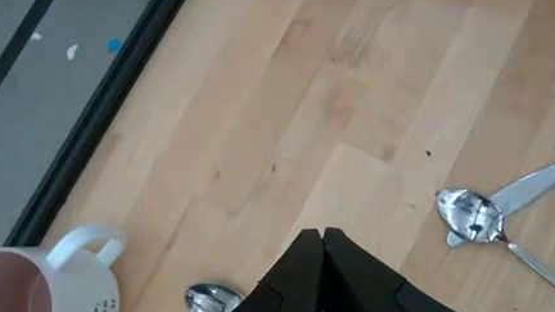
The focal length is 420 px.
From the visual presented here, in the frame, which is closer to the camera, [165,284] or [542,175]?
[542,175]

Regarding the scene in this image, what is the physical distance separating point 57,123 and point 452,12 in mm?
1430

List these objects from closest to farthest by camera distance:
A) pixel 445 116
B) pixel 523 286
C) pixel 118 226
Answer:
pixel 523 286 < pixel 445 116 < pixel 118 226

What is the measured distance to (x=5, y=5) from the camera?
1639 millimetres

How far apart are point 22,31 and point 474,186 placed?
1.754 meters

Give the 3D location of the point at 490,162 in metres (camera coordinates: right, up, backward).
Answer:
(0.172, -0.005, -0.333)

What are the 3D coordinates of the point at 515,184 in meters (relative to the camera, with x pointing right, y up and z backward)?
(0.189, -0.023, -0.323)

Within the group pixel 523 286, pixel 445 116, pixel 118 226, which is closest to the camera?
pixel 523 286

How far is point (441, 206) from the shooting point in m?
0.330

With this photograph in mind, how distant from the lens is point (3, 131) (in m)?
1.507

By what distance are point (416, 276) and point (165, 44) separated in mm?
317

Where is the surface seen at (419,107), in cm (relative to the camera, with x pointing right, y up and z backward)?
(12.1, 4.1, -35.5)

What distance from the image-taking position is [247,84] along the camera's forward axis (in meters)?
0.392

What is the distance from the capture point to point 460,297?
12.30 inches

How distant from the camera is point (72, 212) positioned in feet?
1.298

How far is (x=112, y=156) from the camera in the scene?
1.317 feet

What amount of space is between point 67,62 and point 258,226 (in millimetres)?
1426

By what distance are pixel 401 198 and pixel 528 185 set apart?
98mm

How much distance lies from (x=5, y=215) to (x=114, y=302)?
134.2 cm

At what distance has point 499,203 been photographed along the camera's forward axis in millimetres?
322

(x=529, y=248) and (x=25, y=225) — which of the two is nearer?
(x=529, y=248)

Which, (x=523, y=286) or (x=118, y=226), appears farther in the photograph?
(x=118, y=226)

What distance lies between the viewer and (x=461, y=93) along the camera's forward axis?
1.152ft
